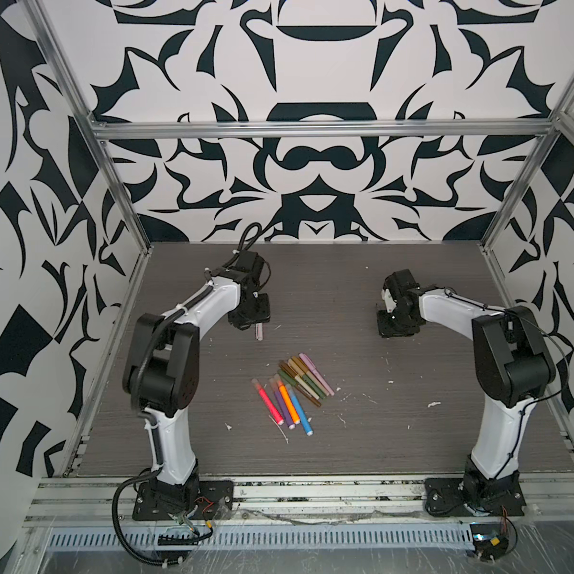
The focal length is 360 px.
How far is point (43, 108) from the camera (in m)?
0.805
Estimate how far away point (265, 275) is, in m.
0.839
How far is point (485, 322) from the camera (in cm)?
54.6
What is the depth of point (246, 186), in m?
1.108
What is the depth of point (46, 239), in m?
0.813
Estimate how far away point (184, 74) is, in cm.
85.7
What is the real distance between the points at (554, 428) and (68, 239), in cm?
125.1
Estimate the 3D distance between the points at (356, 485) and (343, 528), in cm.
8.5
